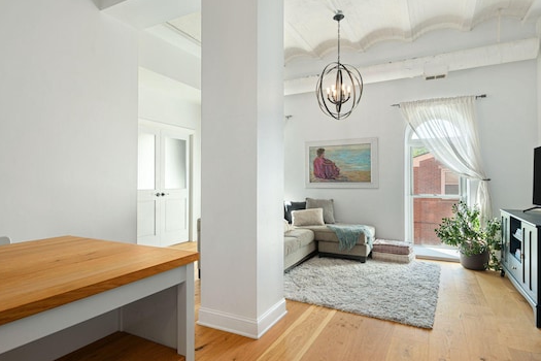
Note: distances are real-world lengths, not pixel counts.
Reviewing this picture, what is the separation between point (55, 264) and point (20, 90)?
2293 millimetres

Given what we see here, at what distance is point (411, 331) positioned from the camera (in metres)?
2.54

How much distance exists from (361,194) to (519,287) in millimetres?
2590

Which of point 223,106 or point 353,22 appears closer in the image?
point 223,106

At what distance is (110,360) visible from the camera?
1.10m

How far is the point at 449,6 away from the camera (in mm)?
4208

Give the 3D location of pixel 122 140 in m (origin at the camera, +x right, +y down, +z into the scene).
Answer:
(-1.60, -0.43, 3.42)

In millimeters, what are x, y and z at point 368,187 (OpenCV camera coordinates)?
(1605, 108, 5485)

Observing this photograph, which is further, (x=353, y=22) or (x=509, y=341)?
(x=353, y=22)

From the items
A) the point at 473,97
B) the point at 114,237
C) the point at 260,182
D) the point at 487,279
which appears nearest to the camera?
the point at 260,182

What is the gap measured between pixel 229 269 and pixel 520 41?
14.7 feet

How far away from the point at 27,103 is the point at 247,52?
1.91 m

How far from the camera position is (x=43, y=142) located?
273cm

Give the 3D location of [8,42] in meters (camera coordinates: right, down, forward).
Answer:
(-2.10, -1.10, 2.48)

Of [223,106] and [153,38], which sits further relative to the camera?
[153,38]

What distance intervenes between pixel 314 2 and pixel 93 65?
2621mm

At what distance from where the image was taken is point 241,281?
7.96ft

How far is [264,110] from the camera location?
248cm

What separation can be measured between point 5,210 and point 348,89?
13.7 ft

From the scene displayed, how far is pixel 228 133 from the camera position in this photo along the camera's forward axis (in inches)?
97.7

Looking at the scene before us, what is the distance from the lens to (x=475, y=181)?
4.81 metres

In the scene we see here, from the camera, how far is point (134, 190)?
3568 millimetres

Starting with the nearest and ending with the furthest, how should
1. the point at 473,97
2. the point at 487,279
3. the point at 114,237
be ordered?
1. the point at 114,237
2. the point at 487,279
3. the point at 473,97
